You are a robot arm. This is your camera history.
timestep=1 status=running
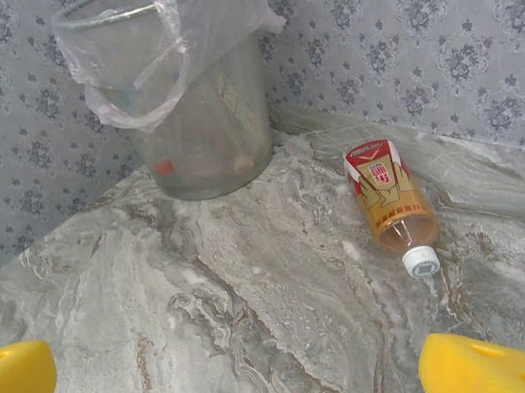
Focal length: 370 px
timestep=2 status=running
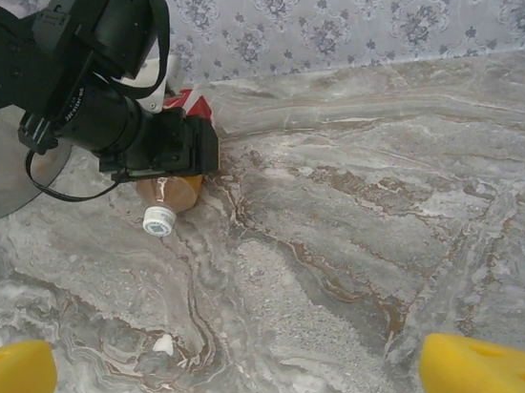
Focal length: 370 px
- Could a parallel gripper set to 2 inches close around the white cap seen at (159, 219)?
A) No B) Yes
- B)
